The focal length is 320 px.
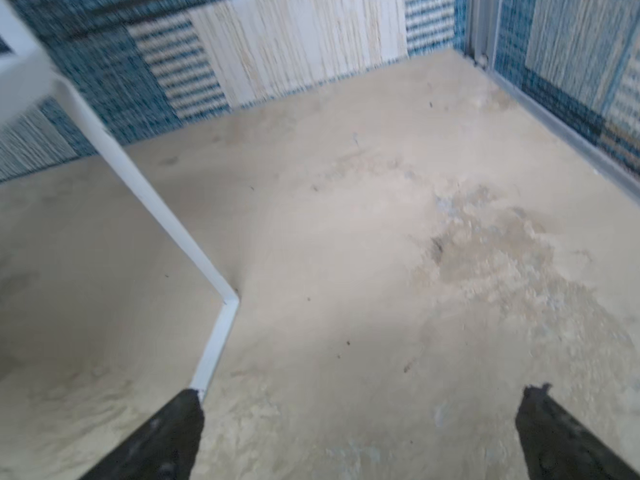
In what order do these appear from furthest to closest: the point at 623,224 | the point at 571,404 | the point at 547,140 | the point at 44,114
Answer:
the point at 44,114
the point at 547,140
the point at 623,224
the point at 571,404

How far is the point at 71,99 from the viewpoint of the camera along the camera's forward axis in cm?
13.4

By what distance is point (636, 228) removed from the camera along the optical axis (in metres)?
0.192

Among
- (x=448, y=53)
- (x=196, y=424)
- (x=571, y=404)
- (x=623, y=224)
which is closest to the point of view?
(x=196, y=424)

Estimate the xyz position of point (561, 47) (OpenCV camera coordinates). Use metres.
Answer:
(0.252, -0.188, 0.304)

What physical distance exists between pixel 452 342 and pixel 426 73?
0.321 m

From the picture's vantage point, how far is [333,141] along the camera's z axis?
337mm

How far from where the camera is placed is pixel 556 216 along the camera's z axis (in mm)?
214

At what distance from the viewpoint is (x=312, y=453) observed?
172mm

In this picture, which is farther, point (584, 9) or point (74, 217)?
point (74, 217)

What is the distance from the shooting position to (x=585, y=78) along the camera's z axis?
287 mm

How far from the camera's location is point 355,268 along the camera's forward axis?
9.15 inches

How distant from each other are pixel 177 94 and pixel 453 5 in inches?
14.80

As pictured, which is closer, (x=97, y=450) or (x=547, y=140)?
(x=97, y=450)

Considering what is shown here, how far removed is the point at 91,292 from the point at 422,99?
0.352 metres

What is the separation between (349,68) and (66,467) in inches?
17.80

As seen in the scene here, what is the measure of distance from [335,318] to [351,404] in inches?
1.96

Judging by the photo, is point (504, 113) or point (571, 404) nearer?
point (571, 404)

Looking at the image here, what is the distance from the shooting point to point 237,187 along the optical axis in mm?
327

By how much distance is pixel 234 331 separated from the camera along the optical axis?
228mm

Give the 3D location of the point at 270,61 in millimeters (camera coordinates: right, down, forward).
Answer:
(-61, -218, 427)

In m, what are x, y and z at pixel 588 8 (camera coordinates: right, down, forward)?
(0.244, -0.197, 0.260)

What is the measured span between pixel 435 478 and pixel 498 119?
0.283m
